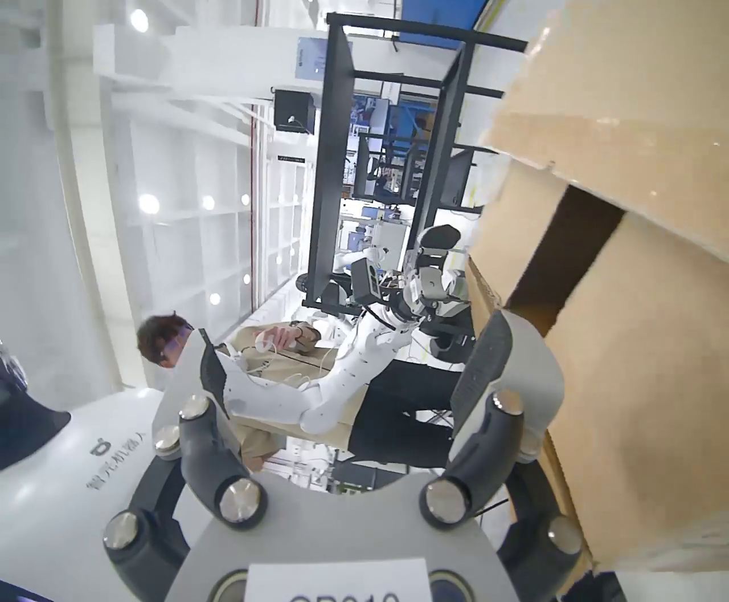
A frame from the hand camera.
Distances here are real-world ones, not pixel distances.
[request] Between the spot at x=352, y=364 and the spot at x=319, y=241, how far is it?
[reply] I'd say 0.410 meters.
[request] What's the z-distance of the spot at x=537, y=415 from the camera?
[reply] Roughly 0.080 meters.
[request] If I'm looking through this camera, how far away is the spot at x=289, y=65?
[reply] 3.138 meters or so.
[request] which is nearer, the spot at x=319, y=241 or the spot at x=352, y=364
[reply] The nearer one is the spot at x=352, y=364.
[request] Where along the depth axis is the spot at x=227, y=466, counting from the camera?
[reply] 0.067 meters or so.
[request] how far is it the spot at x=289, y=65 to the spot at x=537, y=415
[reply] Just about 4.280 meters.
